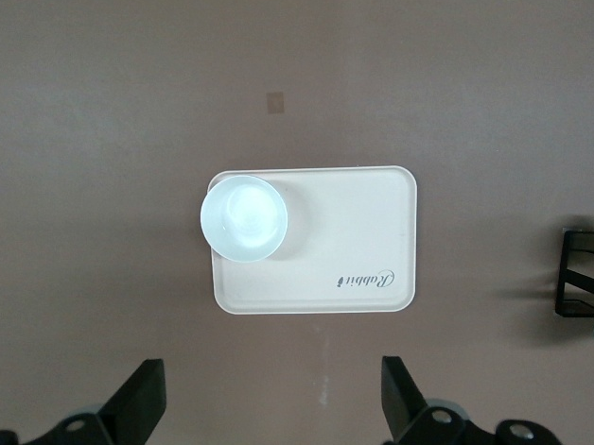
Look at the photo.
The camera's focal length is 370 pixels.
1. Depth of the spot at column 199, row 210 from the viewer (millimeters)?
The spot at column 199, row 210 lies at roughly 555 mm from the camera.
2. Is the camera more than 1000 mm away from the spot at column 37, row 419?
no
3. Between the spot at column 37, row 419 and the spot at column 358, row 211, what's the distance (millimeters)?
As the crow flies, the spot at column 37, row 419 to the spot at column 358, row 211 is 642 mm.
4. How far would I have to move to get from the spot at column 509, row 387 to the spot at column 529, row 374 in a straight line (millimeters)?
The direct distance between the spot at column 509, row 387 and the spot at column 529, row 374 works out to 37 mm.
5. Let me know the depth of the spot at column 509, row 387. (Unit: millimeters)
Relative to the camera, the spot at column 509, row 387 sits at a depth of 573 mm.
